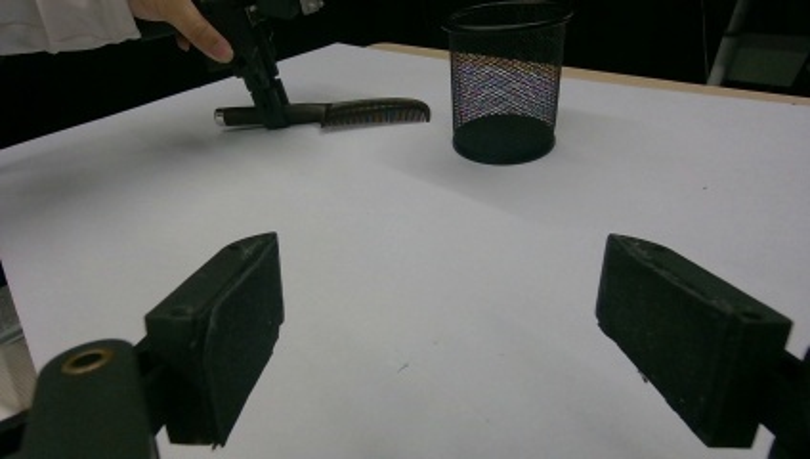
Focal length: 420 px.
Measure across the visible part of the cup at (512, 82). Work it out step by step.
True size ~ 7.5 cm
Endpoints: (451, 82), (558, 82)
Size in pixels = 558 - 451 = 107 px
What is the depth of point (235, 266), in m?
0.077
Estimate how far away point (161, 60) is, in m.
1.083
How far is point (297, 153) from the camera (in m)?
0.370
